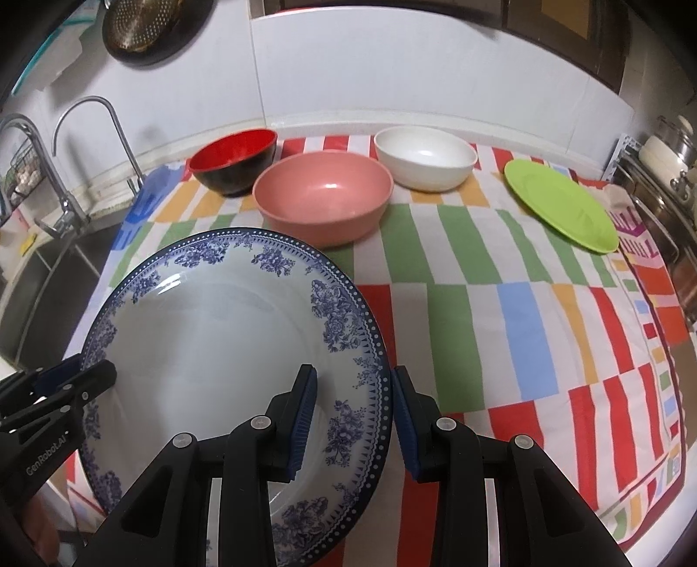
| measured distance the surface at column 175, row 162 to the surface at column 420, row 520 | 572 mm |
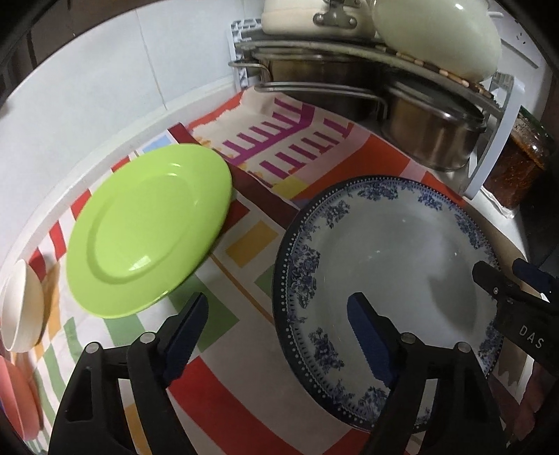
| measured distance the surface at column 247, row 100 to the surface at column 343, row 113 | 152 mm |
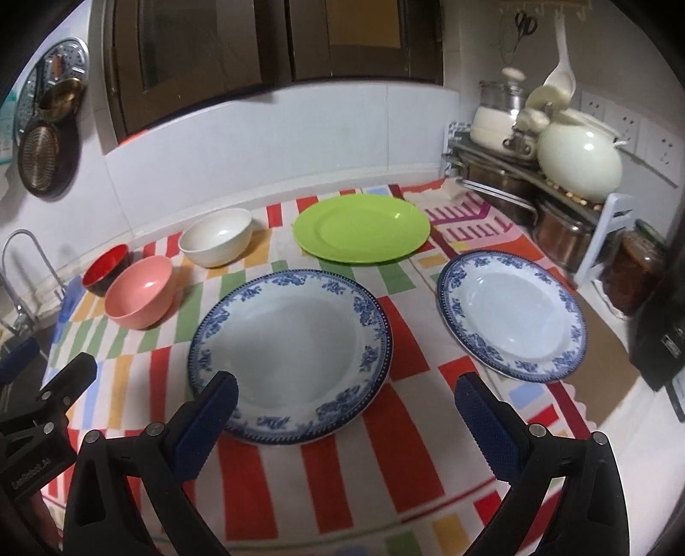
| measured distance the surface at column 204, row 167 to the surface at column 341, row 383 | 435 mm |
